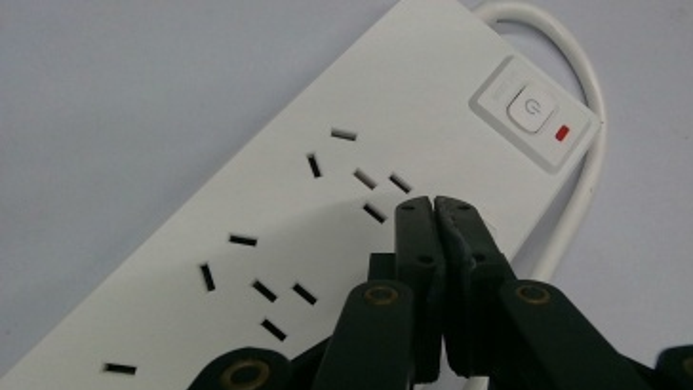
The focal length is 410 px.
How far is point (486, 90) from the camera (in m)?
0.138
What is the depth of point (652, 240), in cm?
16.7
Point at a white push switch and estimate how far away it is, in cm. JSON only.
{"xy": [534, 105], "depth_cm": 14.0}
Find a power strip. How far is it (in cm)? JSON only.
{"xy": [429, 118], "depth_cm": 13.5}
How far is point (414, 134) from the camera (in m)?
0.133
